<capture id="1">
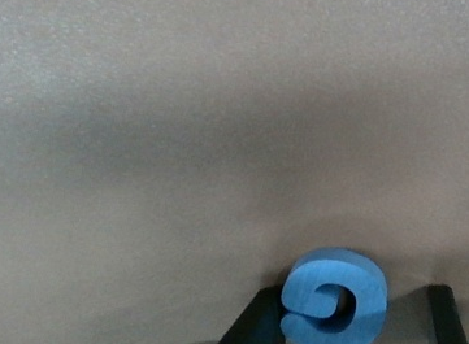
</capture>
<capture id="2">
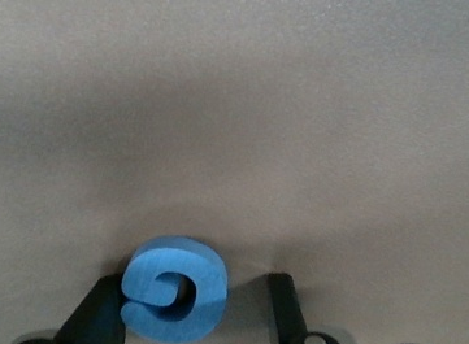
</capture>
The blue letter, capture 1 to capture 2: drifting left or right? Left
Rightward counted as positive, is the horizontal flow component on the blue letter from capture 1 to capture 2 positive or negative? Negative
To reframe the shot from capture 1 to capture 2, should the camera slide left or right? Right
